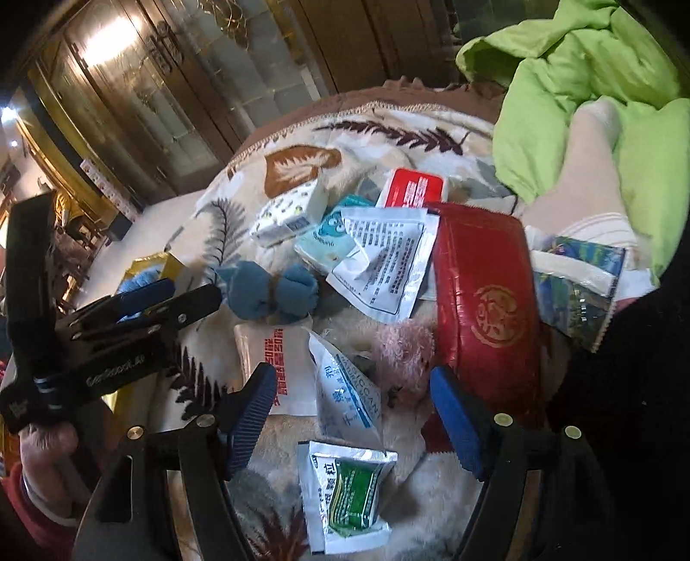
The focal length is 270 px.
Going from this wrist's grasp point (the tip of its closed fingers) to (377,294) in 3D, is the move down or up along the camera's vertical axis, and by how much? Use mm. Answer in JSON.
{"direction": "up", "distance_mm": 38}

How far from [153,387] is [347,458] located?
22.2cm

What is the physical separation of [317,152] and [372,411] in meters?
0.32

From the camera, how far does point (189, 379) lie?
21.5 cm

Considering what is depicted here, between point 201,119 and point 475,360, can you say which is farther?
point 201,119

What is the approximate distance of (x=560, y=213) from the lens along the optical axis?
0.15m

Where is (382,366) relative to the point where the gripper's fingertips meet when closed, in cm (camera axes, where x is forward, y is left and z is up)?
(1.0, -1.5, -0.1)

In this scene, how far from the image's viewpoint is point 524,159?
0.19 metres

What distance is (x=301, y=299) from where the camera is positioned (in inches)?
7.64

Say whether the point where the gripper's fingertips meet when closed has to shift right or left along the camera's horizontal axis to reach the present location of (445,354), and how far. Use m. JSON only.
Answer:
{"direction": "right", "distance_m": 0.052}

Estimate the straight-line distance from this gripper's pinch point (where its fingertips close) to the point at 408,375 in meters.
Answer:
0.03

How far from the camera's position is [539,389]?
0.418 ft

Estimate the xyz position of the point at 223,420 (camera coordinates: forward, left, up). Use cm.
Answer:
(7.1, 4.1, -3.9)

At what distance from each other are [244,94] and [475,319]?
1219mm

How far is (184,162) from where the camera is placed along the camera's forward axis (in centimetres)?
126.9

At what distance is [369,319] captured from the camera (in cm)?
19.2

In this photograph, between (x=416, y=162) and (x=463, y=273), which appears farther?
(x=416, y=162)

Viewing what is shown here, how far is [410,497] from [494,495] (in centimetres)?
11.1

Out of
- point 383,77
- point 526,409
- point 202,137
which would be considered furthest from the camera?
point 202,137

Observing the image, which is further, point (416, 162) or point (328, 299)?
point (416, 162)

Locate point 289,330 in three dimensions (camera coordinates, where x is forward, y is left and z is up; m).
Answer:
(0.192, 0.046, -0.025)

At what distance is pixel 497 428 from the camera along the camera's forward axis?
6.8 centimetres

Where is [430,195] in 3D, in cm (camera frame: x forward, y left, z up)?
(18.4, -5.9, 7.6)

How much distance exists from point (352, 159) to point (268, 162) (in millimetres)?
153

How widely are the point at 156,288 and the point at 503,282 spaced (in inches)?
10.37

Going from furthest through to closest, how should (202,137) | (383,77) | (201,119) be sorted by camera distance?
(202,137)
(201,119)
(383,77)

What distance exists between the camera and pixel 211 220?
1.065 feet
